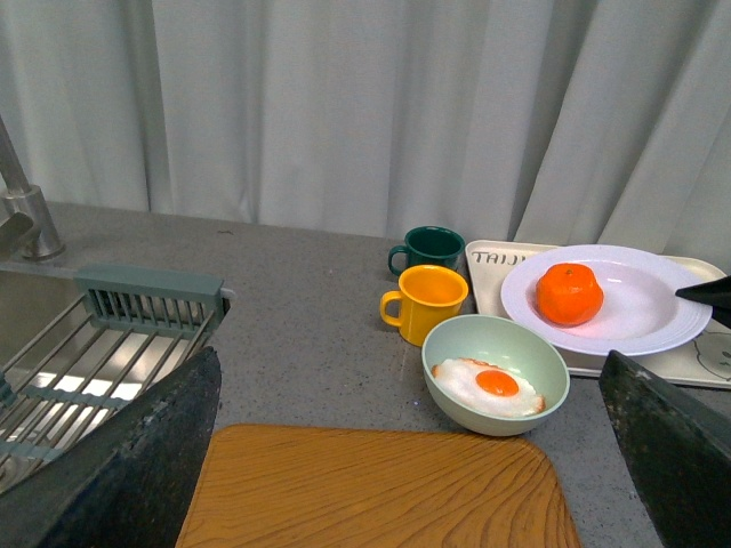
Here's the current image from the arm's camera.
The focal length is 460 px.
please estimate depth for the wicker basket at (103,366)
not in this picture
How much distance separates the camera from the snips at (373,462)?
not visible
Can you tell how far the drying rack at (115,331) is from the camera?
61.2 centimeters
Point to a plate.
(645,312)
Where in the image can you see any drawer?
drawer not found
